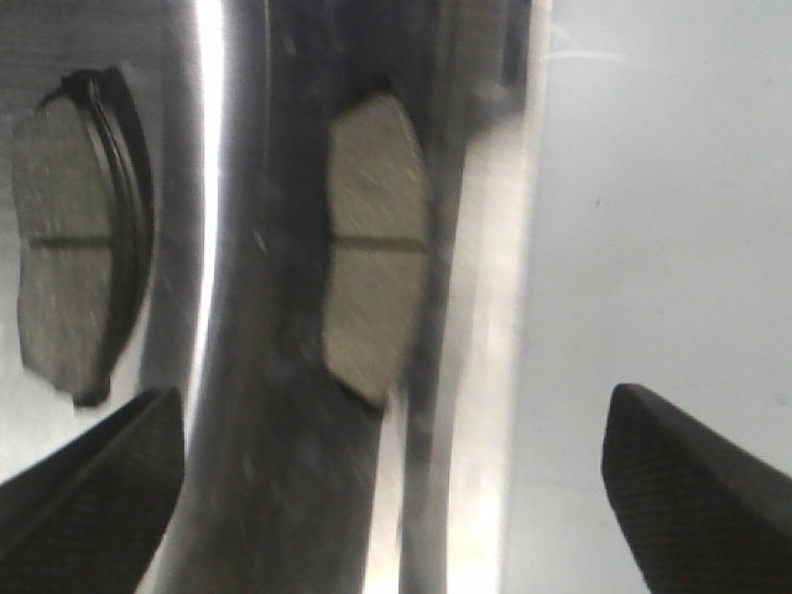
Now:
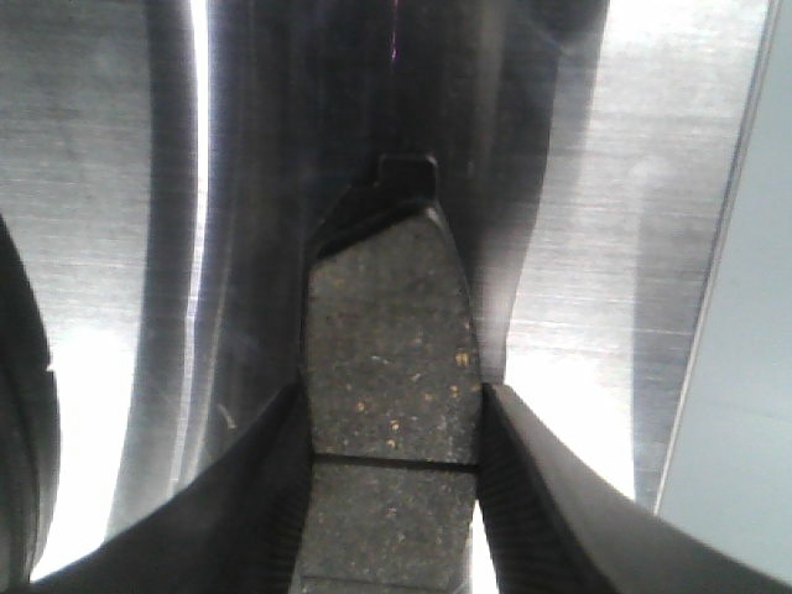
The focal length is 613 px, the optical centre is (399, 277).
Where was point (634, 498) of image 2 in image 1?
[501, 313]
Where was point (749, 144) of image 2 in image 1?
[540, 79]
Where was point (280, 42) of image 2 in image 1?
[289, 23]
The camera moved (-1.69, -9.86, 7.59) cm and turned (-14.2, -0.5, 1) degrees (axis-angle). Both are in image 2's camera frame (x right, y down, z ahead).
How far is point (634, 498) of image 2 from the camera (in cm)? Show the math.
Match in image 1: (501, 313)
Lens distortion: small
Corrected for the turn = (501, 313) rotated by (14.2, 0.5, -1) degrees = (508, 158)
Disparity in y = 158 - 498 = -340 px
Pixels from centre = 158 - 277 = -119 px
Depth = (focal length * move down - pixels from centre * move ahead) / disparity = (613 * (-9.86) - (-119) * 7.59) / (-340) = (-6044.18 - (-903.21)) / (-340) = -5140.97 / (-340) = 15.1 cm
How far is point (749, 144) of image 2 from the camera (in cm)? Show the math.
Match in image 1: (540, 79)
Lens distortion: small
Corrected for the turn = (540, 79) rotated by (14.2, 0.5, -1) degrees = (558, -111)
Disparity in y = -111 - 144 = -255 px
Pixels from centre = -111 - 277 = -388 px
Depth = (focal length * move down - pixels from centre * move ahead) / disparity = (613 * (-9.86) - (-388) * 7.59) / (-255) = (-6044.18 - (-2944.92)) / (-255) = -3099.26 / (-255) = 12.2 cm
